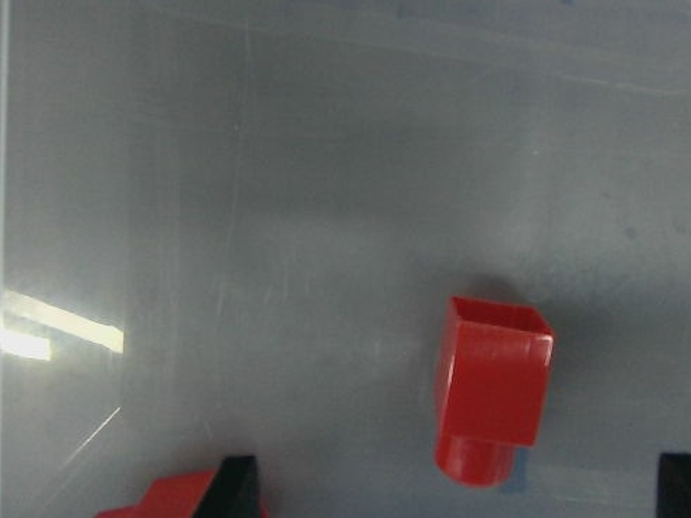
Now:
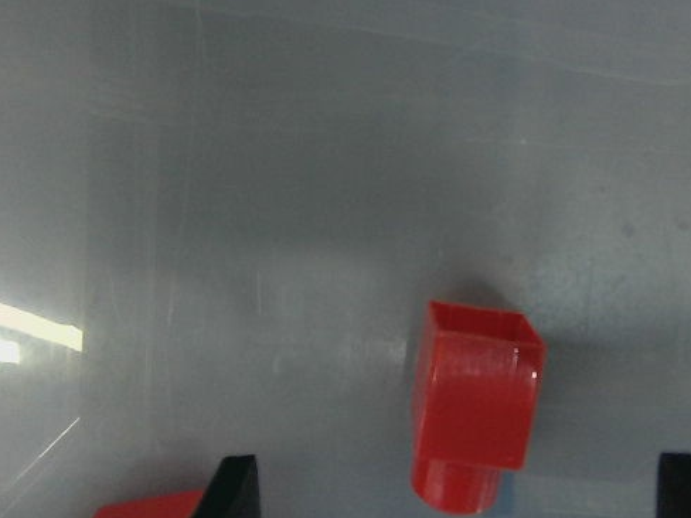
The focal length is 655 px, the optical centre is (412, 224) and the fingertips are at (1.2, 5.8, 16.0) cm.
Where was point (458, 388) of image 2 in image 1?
[477, 371]
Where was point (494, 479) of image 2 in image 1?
[509, 455]
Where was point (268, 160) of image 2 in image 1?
[304, 168]
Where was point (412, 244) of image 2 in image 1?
[434, 244]
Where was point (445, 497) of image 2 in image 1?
[465, 470]
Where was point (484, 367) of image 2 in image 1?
[501, 353]
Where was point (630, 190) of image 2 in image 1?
[633, 195]
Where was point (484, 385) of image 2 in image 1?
[501, 369]
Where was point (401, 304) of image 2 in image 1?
[424, 300]
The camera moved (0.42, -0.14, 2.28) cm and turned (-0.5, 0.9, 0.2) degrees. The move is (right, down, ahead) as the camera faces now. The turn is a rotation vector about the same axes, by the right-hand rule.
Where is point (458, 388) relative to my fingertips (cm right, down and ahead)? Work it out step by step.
Same point in image 1: (477, 371)
Lens distortion: small
With the camera's turn undone = (477, 371) rotated by (0.5, -0.9, -0.2) degrees = (467, 365)
Parallax in y = 365 - 388 = -23 px
Pixels from centre = 365 - 224 = 141 px
Depth = (focal length * move down - pixels from centre * move ahead) / parallax = (655 * (-0.14) - 141 * 2.28) / (-23) = (-91.7 - 321.48) / (-23) = -413.18 / (-23) = 18.0 cm
Right of the camera = (x - centre x) * depth / focal length = (458 - 412) * 18.0 / 655 = 1.3 cm
Down from the camera = (y - centre y) * depth / focal length = (388 - 224) * 18.0 / 655 = 4.5 cm
From the fingertips = (right, down, depth) - fingertips = (1.3, 4.5, 18.0) - (1.2, 5.8, 16.0) = (0.1, -1.3, 2.0) cm
Between the fingers? no
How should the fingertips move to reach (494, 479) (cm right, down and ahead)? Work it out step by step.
Same point in image 1: (509, 455)
Lens distortion: small
With the camera's turn undone = (509, 455) rotated by (0.5, -0.9, -0.2) degrees = (499, 448)
Parallax in y = 448 - 479 = -31 px
Pixels from centre = 448 - 224 = 224 px
Depth = (focal length * move down - pixels from centre * move ahead) / parallax = (655 * (-0.14) - 224 * 2.28) / (-31) = (-91.7 - 510.72) / (-31) = -602.42 / (-31) = 19.4 cm
Right of the camera = (x - centre x) * depth / focal length = (494 - 412) * 19.4 / 655 = 2.4 cm
Down from the camera = (y - centre y) * depth / focal length = (479 - 224) * 19.4 / 655 = 7.6 cm
From the fingertips = (right, down, depth) - fingertips = (2.4, 7.6, 19.4) - (1.2, 5.8, 16.0) = (1.2, 1.8, 3.4) cm
Between the fingers? no
